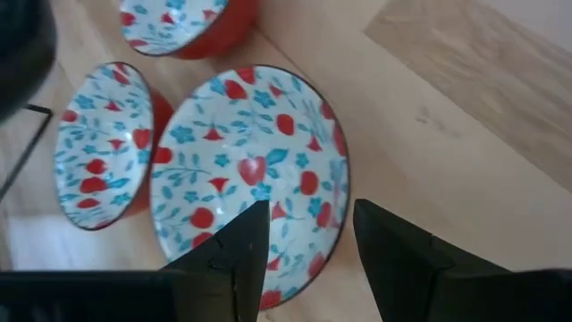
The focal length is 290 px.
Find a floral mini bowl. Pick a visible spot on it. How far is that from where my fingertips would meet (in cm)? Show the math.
Where the fingertips would meet: at (314, 214), depth: about 11.0 cm
Floral mini bowl: at (104, 146), depth: about 25.0 cm
Forward = object depth - fingertip depth = 25.0 - 11.0 = 14.0 cm
Right of the fingertips: about -17.0 cm
Down from the fingertips: about -3.4 cm
Distance = sqrt(forward^2 + right^2 + down^2) = sqrt(14.0^2 + (-17.0)^2 + (-3.4)^2) = 22.3 cm
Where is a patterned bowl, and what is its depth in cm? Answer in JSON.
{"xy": [253, 142], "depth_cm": 18.3}
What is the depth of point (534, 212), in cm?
12.9
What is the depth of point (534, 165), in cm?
13.1
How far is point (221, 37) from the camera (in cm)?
18.0
